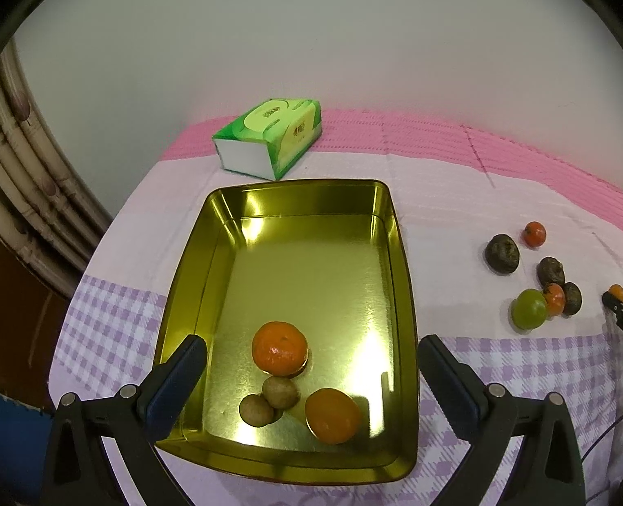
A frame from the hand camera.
* **distance to the surface at (181,148) minus distance to the surface at (195,250):** 20 centimetres
* **distance from camera to the surface at (390,150):** 33 centimetres
* **the surface at (155,249) camera depth:** 27 centimetres
